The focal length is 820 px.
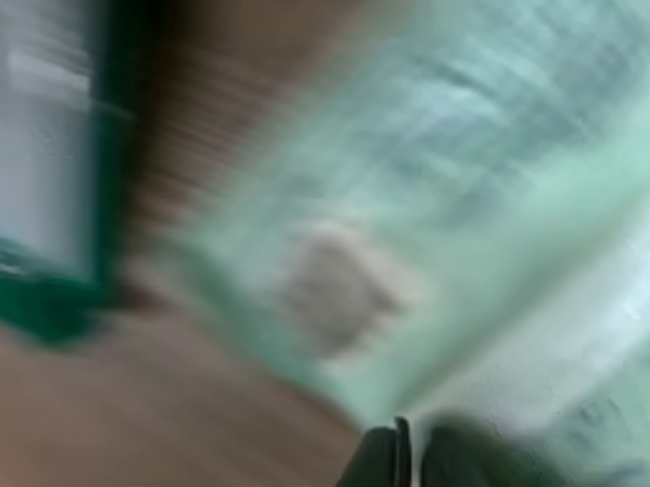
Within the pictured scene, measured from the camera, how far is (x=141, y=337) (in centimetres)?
16.3

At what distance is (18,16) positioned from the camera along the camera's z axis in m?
0.134

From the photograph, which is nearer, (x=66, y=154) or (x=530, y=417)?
(x=530, y=417)

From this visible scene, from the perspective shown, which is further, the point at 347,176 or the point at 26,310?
the point at 26,310

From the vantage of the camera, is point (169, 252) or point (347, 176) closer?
point (347, 176)

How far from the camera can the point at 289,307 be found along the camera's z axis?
0.458 ft

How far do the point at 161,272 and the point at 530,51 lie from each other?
0.270 feet

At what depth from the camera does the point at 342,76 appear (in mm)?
120

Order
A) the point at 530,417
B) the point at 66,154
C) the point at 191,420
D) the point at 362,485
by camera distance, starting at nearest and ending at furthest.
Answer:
the point at 362,485, the point at 530,417, the point at 66,154, the point at 191,420

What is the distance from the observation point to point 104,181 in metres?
0.144

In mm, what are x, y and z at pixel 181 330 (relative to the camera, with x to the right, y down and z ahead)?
(-26, 16, 156)

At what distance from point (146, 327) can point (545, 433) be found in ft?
0.260

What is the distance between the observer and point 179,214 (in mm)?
148

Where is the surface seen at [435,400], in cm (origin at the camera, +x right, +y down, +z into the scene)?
(1.7, 2.4, 12.8)

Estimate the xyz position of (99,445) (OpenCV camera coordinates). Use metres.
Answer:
(-0.047, 0.042, 0.181)

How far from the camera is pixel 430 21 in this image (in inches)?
4.32

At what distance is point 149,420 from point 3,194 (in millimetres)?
52

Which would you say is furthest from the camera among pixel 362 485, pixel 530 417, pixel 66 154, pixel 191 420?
pixel 191 420

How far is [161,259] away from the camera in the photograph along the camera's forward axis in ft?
0.504

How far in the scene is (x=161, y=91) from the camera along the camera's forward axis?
142mm

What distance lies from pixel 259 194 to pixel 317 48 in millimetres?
27

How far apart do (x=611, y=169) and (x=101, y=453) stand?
0.127 m

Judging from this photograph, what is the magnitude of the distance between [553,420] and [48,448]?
0.121 metres
